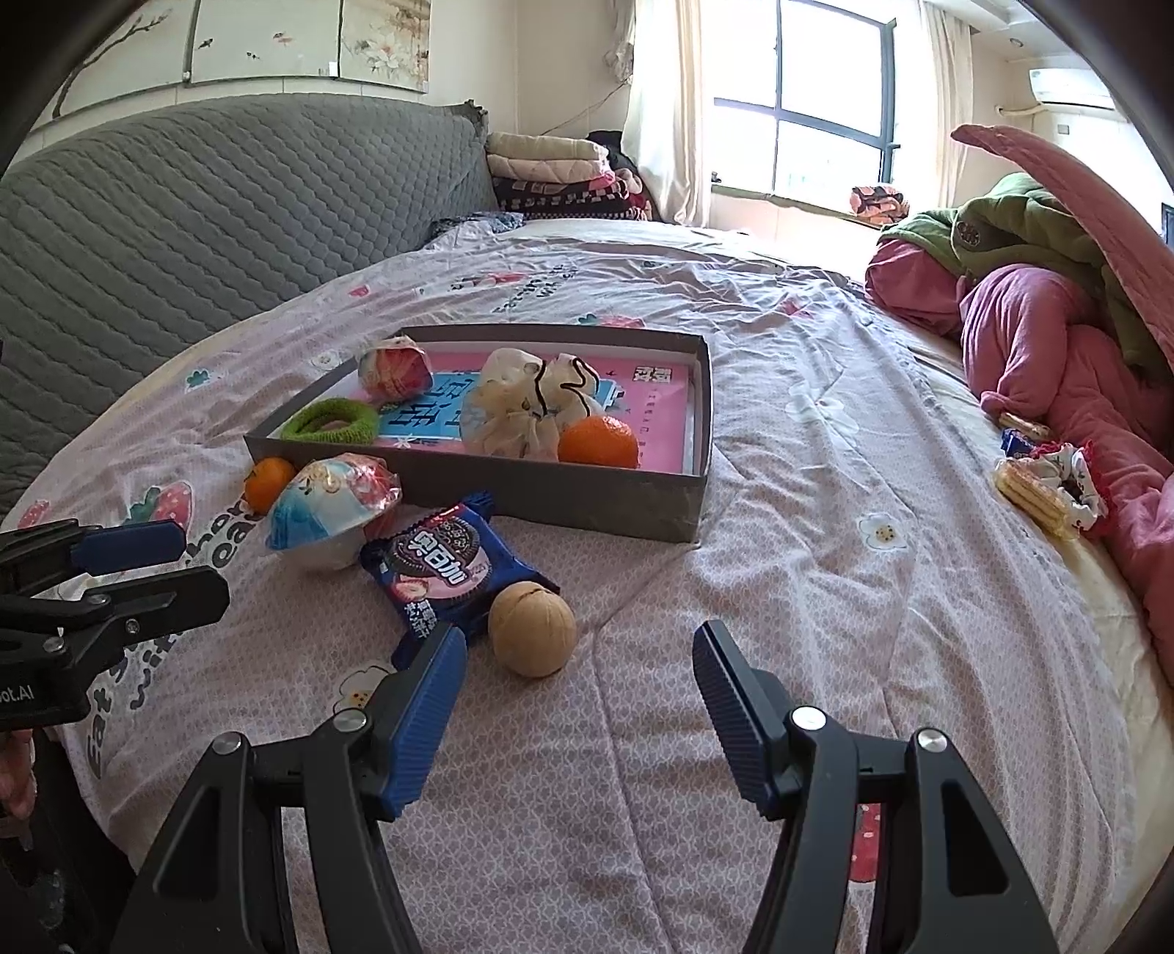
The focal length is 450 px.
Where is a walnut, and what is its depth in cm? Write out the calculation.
Location: (531, 629)
Edges: (489, 610), (572, 652)
Apparent size = √((572 - 489)² + (652 - 610)²) = 93 px
Actual size ≈ 3.2 cm
Depth = focal length · actual size / apparent size = 450 · 3.2 / 93 = 15.5 cm
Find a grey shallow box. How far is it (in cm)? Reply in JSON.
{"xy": [587, 500], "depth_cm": 21.3}
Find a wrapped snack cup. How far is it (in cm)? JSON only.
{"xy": [394, 368], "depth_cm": 30.4}
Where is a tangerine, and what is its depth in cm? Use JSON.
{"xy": [599, 442], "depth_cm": 21.1}
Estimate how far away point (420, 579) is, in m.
0.165
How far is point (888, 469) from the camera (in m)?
0.270
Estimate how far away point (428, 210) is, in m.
1.153
